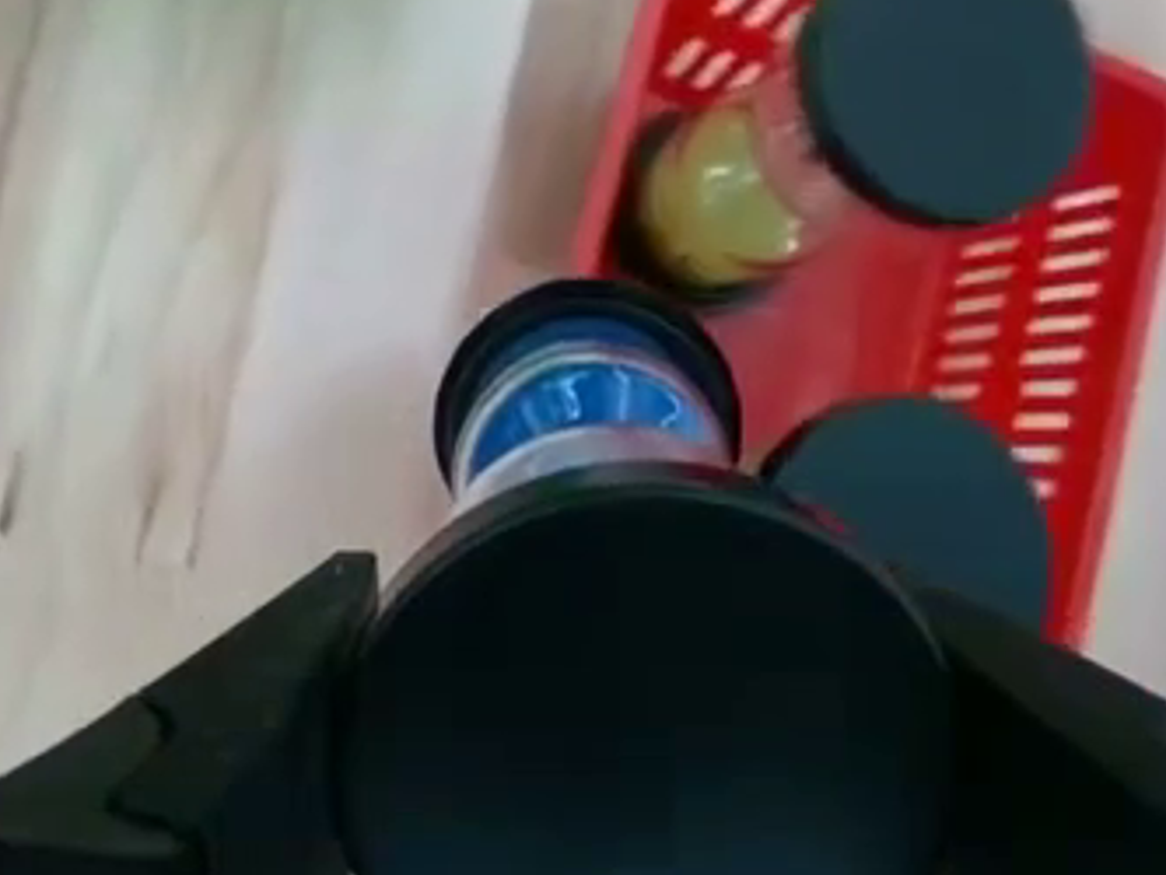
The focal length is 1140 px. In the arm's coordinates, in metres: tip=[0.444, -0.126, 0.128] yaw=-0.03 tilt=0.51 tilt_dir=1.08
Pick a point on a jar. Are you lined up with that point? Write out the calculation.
Jar: pixel (646, 775)
Going straight down, the gripper lands at: (618, 605)
Offset right in the image ~ -0.007 m, after correcting for the viewing angle (in raw pixels, the point is right of the landing spot)
Offset up in the image ~ -0.010 m
Image right, in the arm's axes = (cos(yaw), sin(yaw)) = (cos(-0.03), sin(-0.03)) = (1.000, -0.030)
Image up, in the arm's axes = (-sin(yaw), cos(yaw)) = (0.030, 1.000)
Move = offset right * image right + offset up * image up = -0.007 * (1.000, -0.030) + (-0.010) * (0.030, 1.000) = (-0.007, -0.010) m
New position = tip + move = (0.444, -0.126) + (-0.007, -0.010) = (0.437, -0.136) m
Length of the move = sqrt((-0.007)**2 + (-0.010)**2) = 0.012 m
Lined up (within 0.02 m)? 0.012 < 0.02, so yes
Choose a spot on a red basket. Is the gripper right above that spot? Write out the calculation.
Red basket: pixel (1104, 236)
Going straight down, the gripper lands at: (618, 605)
Offset right in the image ~ 0.135 m
Offset up in the image ~ 0.066 m
Image right, in the arm's axes = (cos(yaw), sin(yaw)) = (cos(-0.03), sin(-0.03)) = (1.000, -0.030)
Image up, in the arm's axes = (-sin(yaw), cos(yaw)) = (0.030, 1.000)
Move = offset right * image right + offset up * image up = 0.135 * (1.000, -0.030) + 0.066 * (0.030, 1.000) = (0.137, 0.062) m
New position = tip + move = (0.444, -0.126) + (0.137, 0.062) = (0.581, -0.064) m
Length of the move = sqrt(0.137**2 + 0.062**2) = 0.150 m
Lined up (within 0.02 m)? 0.150 >= 0.02, so no
